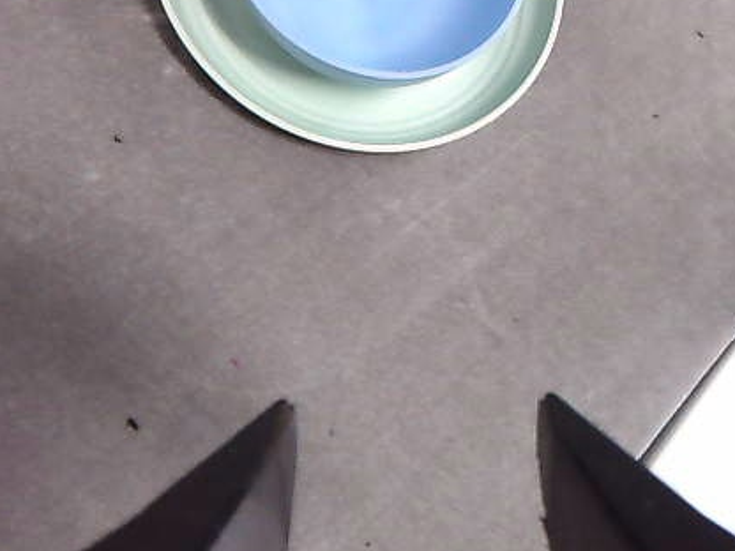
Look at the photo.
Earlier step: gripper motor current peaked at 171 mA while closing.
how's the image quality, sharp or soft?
a bit soft and grainy
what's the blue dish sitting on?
a pale green plate
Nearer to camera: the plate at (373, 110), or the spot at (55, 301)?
In the depth comparison of the plate at (373, 110) and the spot at (55, 301), the closer one is the spot at (55, 301).
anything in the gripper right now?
No, the jaws are open and empty.
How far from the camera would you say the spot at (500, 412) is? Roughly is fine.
The spot at (500, 412) is at a depth of 35 cm.
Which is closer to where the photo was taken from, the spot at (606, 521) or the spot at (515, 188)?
The nearer to the camera, of the spot at (606, 521) and the spot at (515, 188), is the spot at (606, 521).
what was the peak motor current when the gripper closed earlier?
171 mA
